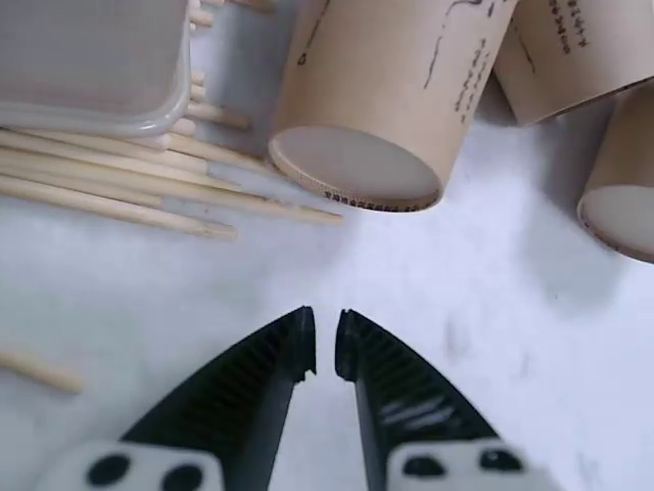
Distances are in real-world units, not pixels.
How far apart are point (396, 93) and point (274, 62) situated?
0.076 m

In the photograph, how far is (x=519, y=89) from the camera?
0.182 m

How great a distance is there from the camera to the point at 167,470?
0.234 feet

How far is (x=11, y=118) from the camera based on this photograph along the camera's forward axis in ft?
0.400

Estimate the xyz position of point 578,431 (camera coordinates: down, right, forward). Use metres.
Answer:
(0.074, 0.096, 0.184)

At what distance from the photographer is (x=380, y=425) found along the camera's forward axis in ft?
0.283

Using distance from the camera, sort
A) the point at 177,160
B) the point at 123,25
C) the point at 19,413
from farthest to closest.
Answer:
the point at 177,160 > the point at 19,413 > the point at 123,25

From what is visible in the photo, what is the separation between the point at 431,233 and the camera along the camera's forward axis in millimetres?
180

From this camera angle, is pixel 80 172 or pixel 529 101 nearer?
pixel 80 172

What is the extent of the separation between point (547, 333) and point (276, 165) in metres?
0.127

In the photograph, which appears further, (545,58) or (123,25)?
(545,58)

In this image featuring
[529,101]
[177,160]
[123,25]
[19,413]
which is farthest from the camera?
[529,101]

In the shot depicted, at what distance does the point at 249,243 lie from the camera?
0.154 metres

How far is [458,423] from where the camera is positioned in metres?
0.087

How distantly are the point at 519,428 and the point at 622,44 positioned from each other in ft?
0.465

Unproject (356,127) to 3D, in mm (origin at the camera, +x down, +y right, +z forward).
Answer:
(-29, 4, 111)

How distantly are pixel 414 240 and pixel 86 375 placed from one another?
0.384 feet

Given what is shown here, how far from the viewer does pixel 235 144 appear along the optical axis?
0.159 metres

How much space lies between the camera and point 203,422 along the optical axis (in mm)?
86

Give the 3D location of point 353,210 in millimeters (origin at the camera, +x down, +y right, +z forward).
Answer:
(-13, 6, 170)

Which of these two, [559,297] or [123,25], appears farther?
[559,297]

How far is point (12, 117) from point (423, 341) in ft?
0.473

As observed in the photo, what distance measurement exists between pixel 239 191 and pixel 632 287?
0.587 feet
